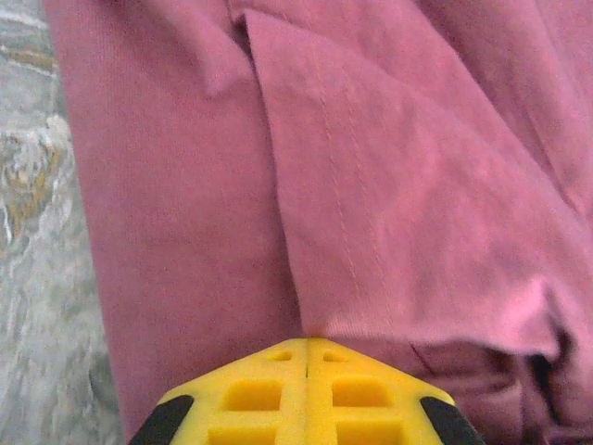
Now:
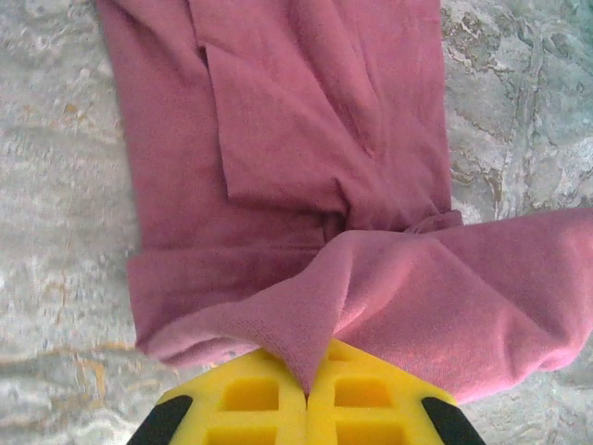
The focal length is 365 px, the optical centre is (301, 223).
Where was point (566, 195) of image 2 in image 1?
out of view
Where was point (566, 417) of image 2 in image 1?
out of view
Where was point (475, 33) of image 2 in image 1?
out of view
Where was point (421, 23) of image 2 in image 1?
out of view
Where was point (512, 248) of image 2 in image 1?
out of view
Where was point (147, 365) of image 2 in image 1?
out of view
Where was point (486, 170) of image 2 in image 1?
out of view
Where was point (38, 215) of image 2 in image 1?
out of view
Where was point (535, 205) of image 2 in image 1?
out of view
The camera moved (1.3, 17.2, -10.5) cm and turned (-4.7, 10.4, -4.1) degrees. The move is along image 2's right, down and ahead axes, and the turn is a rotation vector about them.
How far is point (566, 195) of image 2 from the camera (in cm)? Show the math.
In image 1: out of view, so can't triangulate
Estimated depth ≈ 37.5 cm
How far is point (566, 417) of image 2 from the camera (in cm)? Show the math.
In image 1: out of view, so can't triangulate
Estimated depth ≈ 38.8 cm
